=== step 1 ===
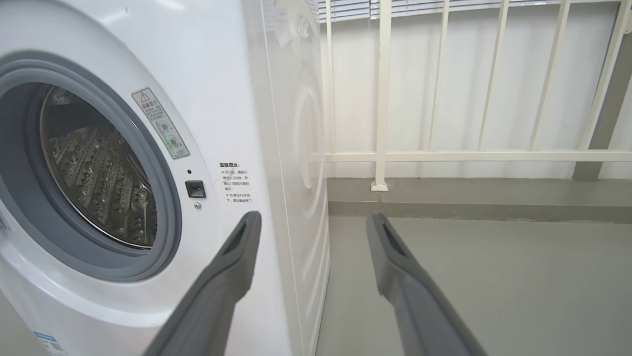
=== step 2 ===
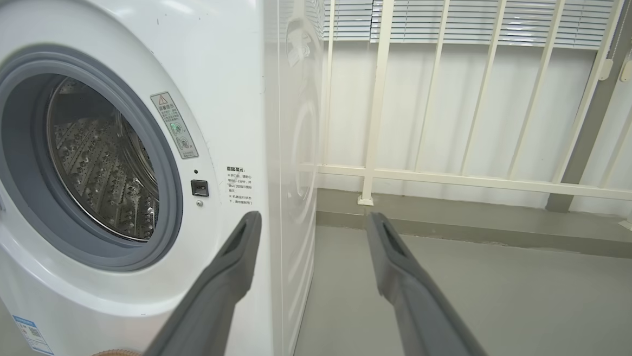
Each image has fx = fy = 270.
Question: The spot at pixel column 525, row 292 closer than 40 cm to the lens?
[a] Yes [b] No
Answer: b

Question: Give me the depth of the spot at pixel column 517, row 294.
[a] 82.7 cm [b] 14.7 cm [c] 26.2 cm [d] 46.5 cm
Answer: a

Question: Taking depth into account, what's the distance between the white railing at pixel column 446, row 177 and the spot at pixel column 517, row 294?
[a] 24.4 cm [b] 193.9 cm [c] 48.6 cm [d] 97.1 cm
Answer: c

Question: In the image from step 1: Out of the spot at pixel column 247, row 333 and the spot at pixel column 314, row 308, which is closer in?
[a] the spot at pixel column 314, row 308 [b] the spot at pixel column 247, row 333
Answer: b

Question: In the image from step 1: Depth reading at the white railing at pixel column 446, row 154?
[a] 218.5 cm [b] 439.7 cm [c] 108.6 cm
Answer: c

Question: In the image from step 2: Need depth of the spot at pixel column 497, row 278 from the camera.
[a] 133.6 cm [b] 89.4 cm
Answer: b

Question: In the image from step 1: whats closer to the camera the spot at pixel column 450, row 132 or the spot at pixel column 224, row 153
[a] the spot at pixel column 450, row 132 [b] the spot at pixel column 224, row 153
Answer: b

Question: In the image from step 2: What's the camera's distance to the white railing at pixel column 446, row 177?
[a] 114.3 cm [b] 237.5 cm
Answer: a

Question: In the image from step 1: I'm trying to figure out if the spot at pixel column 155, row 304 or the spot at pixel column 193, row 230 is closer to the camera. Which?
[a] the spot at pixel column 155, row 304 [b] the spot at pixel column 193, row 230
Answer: b

